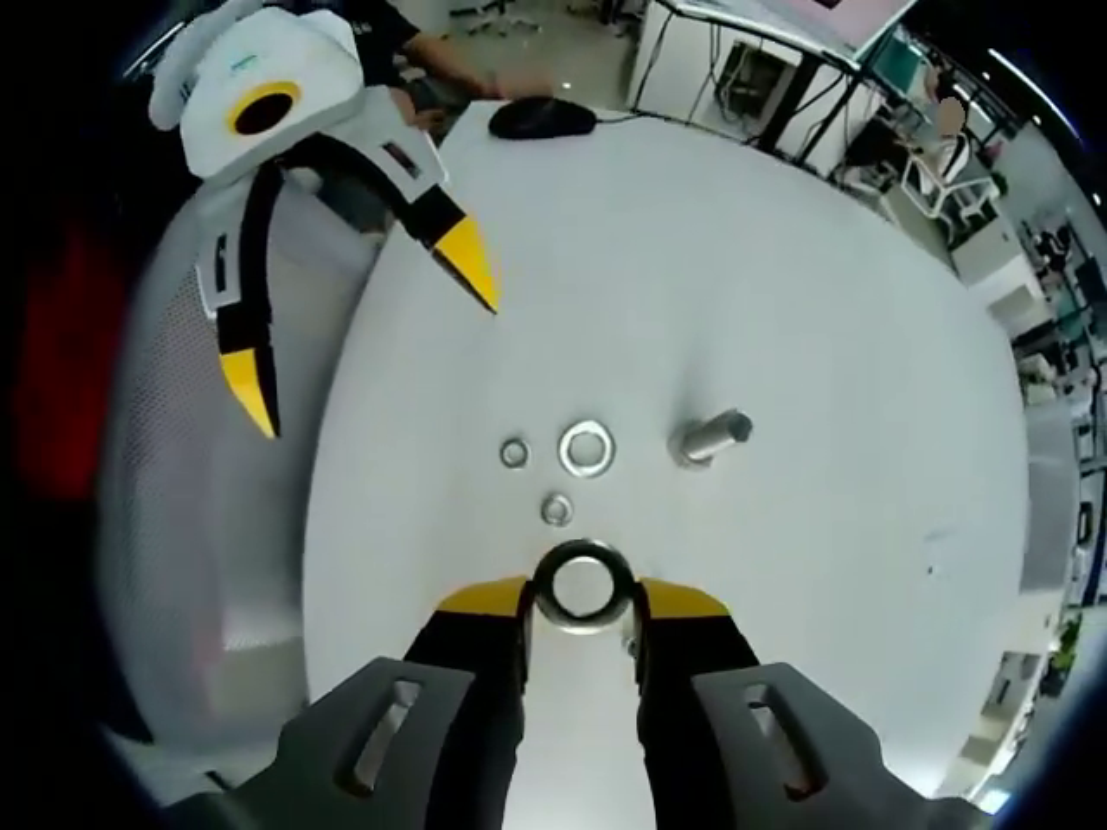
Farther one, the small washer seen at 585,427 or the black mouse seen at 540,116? The black mouse is further away.
